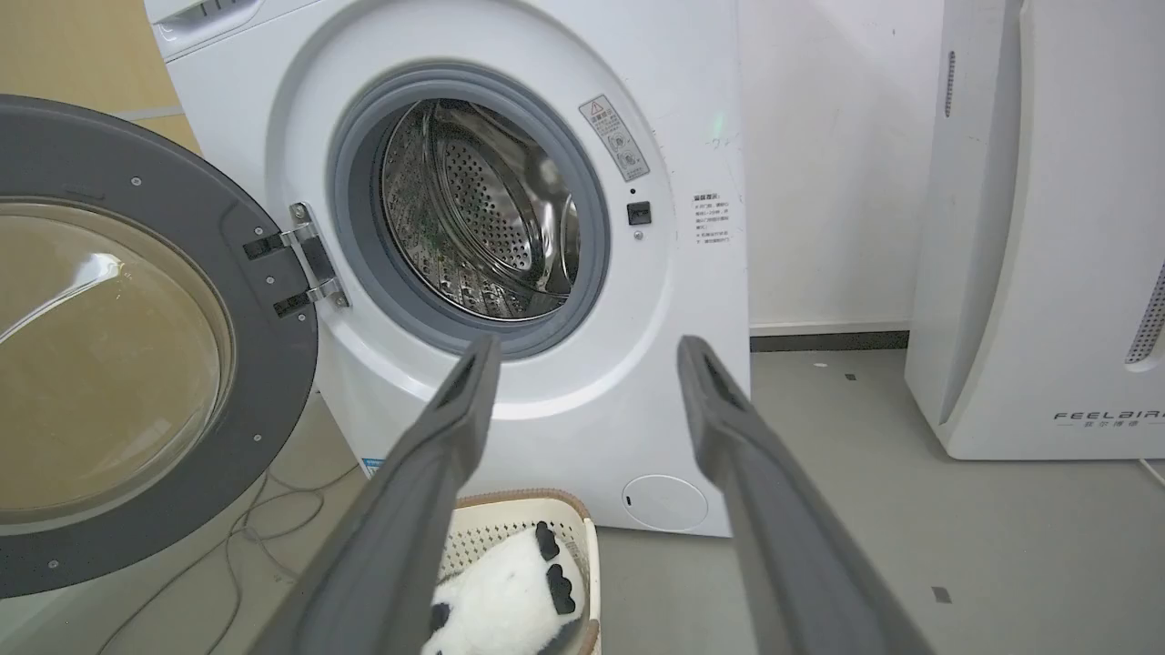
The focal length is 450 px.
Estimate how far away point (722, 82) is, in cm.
35.1
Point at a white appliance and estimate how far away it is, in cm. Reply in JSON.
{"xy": [1033, 360], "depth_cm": 54.3}
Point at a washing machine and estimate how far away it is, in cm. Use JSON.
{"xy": [467, 178], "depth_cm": 77.3}
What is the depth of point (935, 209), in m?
0.633
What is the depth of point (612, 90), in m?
0.389
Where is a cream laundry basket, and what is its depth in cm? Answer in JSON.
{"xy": [495, 515], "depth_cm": 58.8}
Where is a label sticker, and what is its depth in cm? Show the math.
Position in the image: (596, 110)
Edge pixels: (591, 100), (640, 176)
Span in the image = sqrt((640 - 591)^2 + (176 - 100)^2) = 90 px
Real span ≈ 8.0 cm
Distance from the camera = focal length * real span / span in the image = 450 * 8.0 / 90 = 40.0 cm
